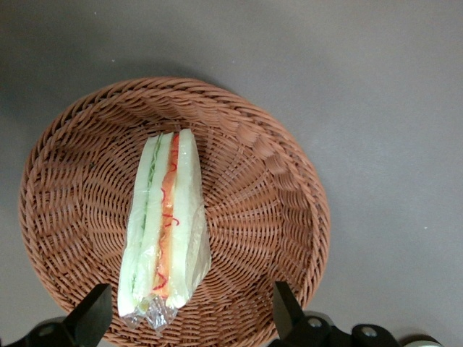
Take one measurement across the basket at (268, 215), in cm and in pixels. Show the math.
Actual size ≈ 28.5 cm
Edge pixels: (19, 211), (328, 211)
Apparent size = 328 - 19 = 309 px
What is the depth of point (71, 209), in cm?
29.5
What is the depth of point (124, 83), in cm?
22.2
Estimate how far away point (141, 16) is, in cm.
25.8
